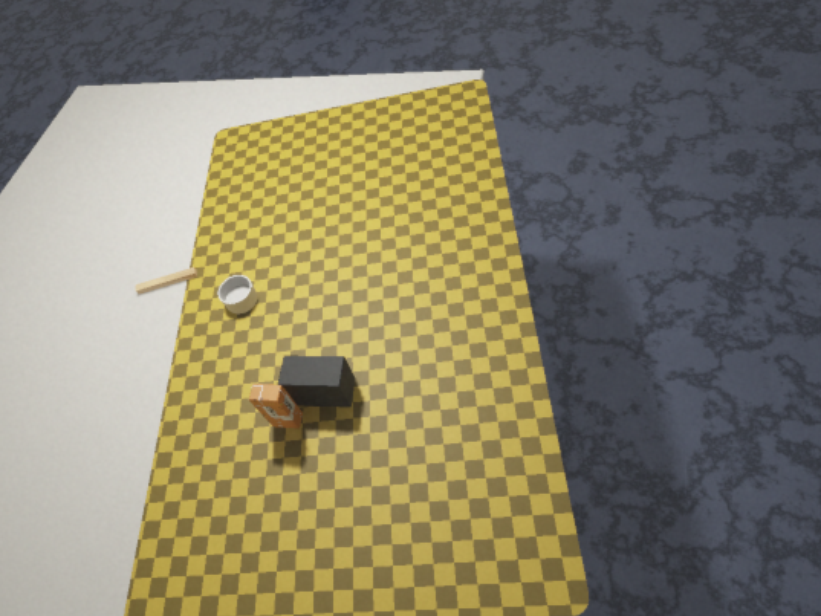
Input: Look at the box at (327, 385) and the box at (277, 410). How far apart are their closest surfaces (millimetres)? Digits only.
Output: 7
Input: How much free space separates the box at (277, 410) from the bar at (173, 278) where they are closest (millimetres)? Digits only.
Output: 224
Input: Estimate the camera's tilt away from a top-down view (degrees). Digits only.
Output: 35
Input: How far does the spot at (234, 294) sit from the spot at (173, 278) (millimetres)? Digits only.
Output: 90
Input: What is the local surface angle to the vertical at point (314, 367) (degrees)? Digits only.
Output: 90
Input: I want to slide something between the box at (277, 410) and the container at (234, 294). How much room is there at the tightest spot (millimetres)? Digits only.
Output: 136
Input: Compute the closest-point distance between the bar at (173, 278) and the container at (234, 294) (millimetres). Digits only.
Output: 58
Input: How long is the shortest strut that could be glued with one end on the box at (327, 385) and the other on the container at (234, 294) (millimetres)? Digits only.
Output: 113
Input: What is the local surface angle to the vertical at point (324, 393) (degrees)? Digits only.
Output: 1
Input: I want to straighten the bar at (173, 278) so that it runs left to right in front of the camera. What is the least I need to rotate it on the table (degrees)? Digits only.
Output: 14
